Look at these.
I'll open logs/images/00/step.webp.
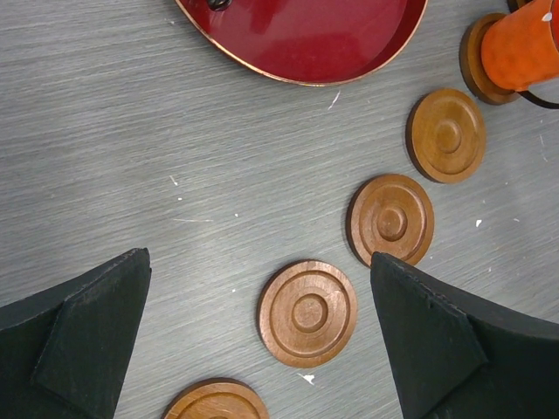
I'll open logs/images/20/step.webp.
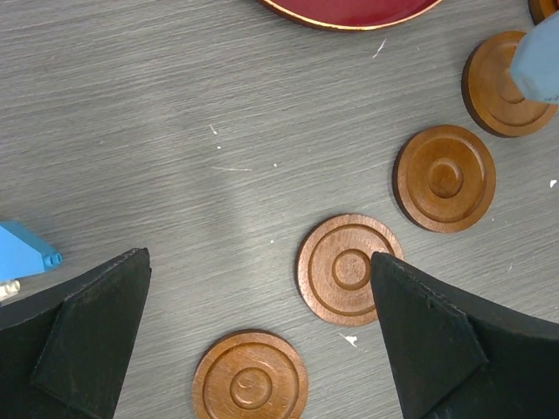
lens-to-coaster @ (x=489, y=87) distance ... 0.40 m
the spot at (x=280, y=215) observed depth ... 0.37 m
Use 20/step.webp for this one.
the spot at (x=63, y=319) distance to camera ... 0.08 m
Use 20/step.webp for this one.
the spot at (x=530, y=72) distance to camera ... 0.33 m
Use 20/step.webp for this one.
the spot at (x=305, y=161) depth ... 0.37 m
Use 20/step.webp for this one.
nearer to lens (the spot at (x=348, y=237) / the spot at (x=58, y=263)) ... The spot at (x=58, y=263)
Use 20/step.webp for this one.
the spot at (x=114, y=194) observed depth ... 0.34 m
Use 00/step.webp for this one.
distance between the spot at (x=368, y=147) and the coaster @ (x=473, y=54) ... 0.18 m
